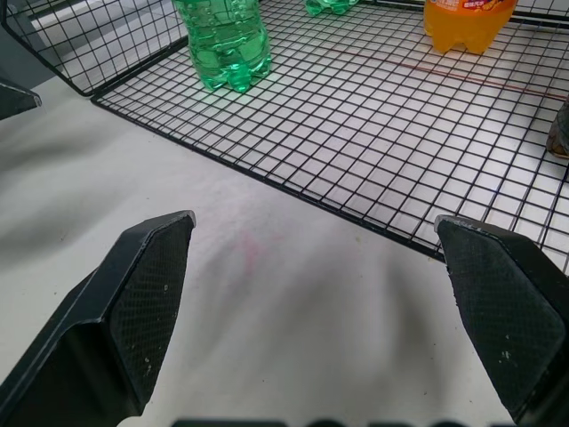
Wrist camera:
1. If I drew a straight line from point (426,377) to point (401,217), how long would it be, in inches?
3.1 in
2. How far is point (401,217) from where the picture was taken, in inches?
7.1 in
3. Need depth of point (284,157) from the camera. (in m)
0.224 m
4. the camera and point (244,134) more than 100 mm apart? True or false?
True
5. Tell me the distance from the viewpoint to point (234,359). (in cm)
13.6 cm
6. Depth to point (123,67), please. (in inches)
13.3 in
